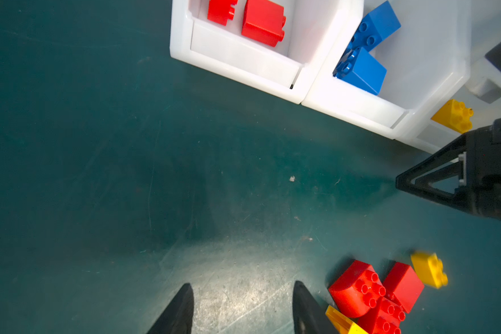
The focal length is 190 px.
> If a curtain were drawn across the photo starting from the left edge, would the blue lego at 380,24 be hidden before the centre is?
no
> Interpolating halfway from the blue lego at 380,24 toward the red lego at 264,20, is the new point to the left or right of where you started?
left
